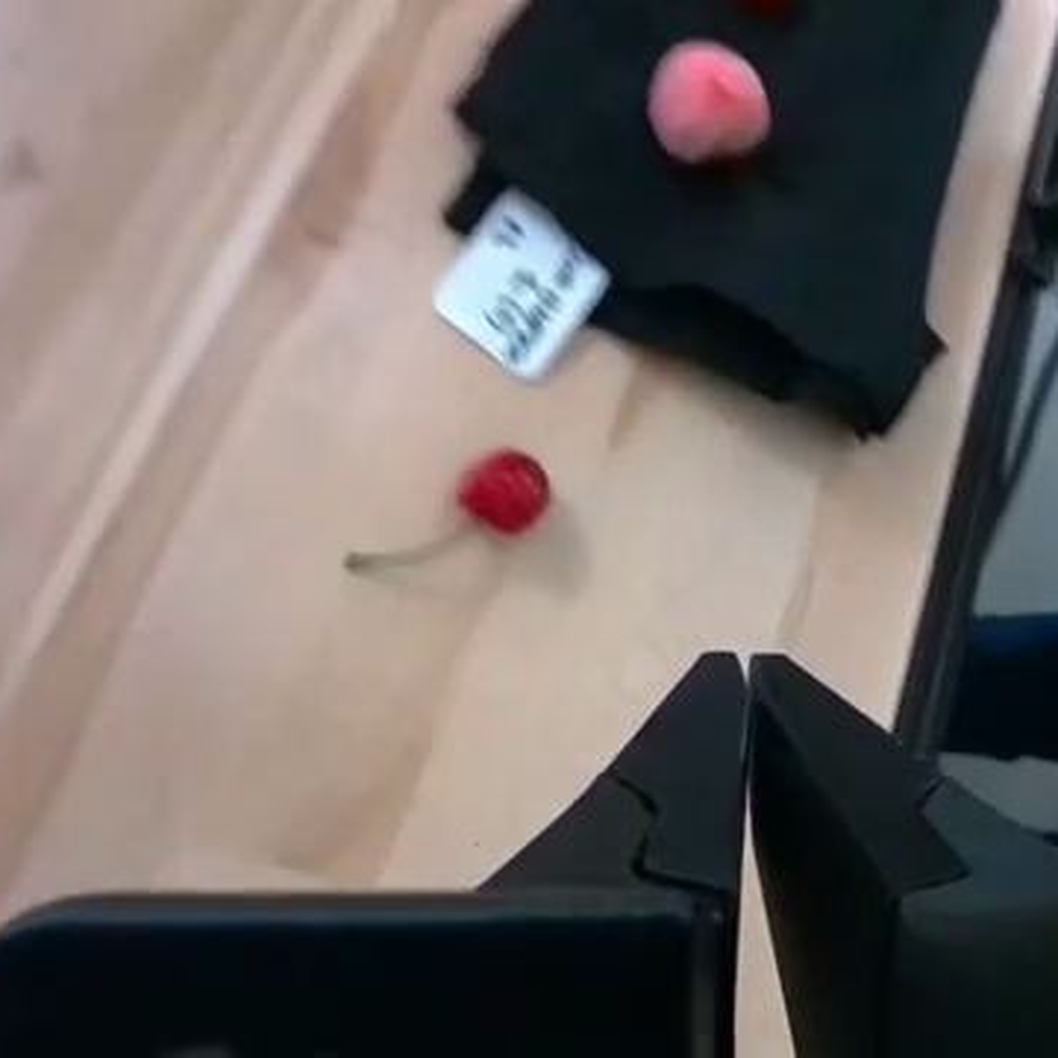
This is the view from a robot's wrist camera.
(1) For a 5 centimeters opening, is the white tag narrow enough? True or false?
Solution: True.
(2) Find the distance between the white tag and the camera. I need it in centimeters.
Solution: Approximately 26.9 centimeters.
